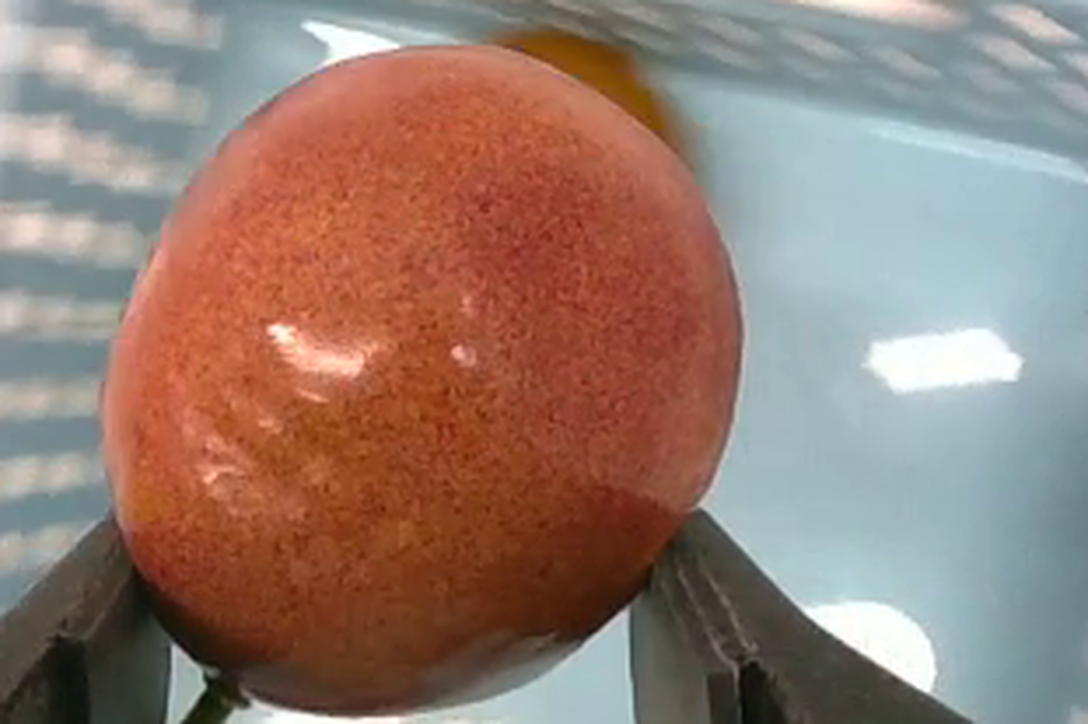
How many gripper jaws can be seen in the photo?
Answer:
Two gripper jaws can be seen.
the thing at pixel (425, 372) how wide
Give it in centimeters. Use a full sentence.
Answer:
To fit around the thing at pixel (425, 372), the fingers should spread 5.0 cm.
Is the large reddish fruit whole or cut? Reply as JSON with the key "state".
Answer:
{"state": "whole"}
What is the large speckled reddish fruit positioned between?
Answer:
It is between the two dark jaws of the gripper.
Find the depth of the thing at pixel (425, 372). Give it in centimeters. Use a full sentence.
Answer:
The range from the camera to the thing at pixel (425, 372) is 10.4 cm.
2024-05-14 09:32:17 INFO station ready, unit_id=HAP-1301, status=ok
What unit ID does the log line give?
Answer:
The log line gives the unit ID HAP-1301.
